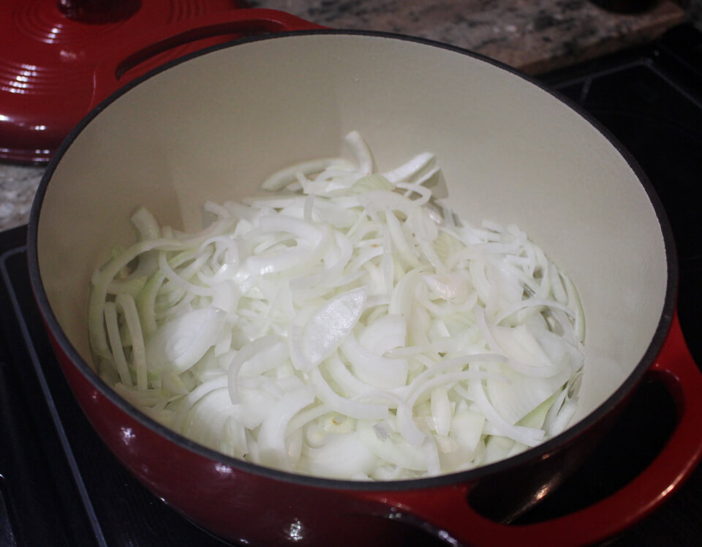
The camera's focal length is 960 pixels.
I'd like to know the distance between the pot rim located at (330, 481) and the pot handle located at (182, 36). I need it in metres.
approx 0.258 m

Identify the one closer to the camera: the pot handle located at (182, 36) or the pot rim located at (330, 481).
It's the pot rim.

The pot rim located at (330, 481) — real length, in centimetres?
Somewhere around 24.1 cm.

